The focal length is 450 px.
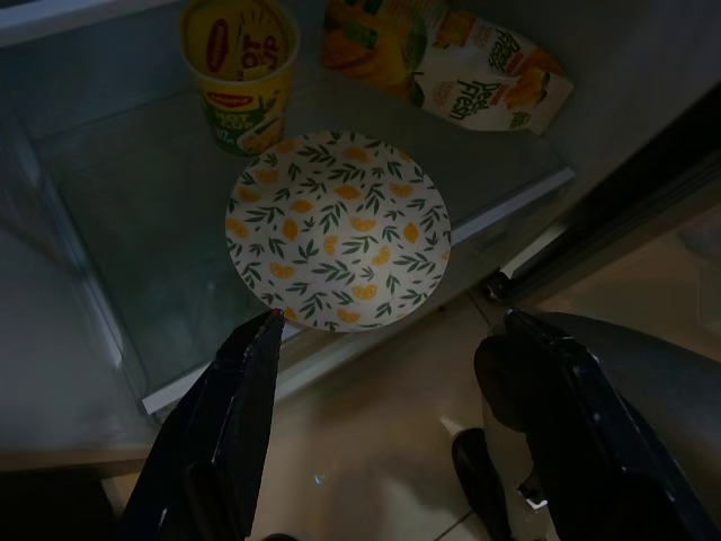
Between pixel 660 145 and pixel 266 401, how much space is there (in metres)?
0.289

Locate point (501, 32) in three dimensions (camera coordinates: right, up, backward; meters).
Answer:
(0.090, 0.160, -0.296)

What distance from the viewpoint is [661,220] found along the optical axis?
29.9 cm

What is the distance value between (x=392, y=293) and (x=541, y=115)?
180mm

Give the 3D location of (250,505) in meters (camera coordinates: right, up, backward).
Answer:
(-0.020, -0.041, -0.080)

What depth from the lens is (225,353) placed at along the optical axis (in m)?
0.085

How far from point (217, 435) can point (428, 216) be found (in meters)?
0.246

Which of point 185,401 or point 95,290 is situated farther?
point 95,290

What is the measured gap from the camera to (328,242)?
28.0 centimetres

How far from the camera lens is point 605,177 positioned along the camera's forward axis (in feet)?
1.062

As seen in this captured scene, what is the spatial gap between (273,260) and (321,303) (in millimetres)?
39

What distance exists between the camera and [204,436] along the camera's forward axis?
6.8 cm

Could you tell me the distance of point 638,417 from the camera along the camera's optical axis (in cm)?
7.3

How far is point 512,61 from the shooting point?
0.305m

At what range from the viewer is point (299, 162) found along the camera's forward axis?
0.292 m

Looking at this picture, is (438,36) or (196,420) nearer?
(196,420)

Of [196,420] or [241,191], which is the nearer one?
[196,420]

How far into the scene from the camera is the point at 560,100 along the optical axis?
12.59 inches

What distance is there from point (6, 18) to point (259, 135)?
0.155 meters

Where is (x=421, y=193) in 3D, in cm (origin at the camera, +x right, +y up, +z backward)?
(3.8, 5.3, -30.3)
